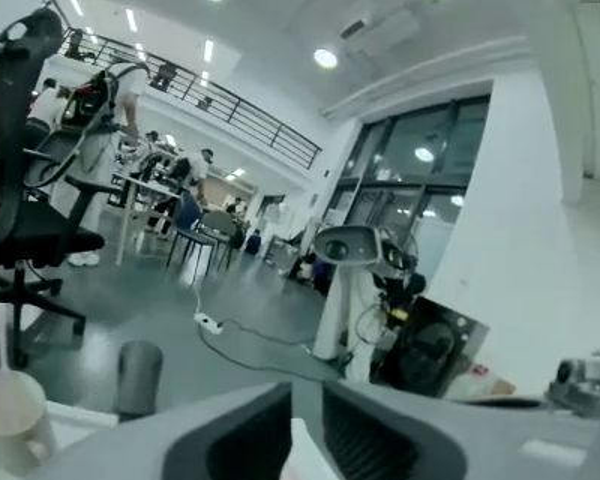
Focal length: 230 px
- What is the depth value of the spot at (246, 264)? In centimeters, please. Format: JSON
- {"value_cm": 413}
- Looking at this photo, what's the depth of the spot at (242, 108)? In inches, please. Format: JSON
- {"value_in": 211}
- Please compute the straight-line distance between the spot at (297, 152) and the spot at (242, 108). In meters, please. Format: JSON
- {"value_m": 1.83}
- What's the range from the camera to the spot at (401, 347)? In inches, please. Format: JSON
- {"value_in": 69}
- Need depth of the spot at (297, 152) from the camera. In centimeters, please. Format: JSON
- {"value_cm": 611}
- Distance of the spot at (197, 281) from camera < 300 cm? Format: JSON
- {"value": true}
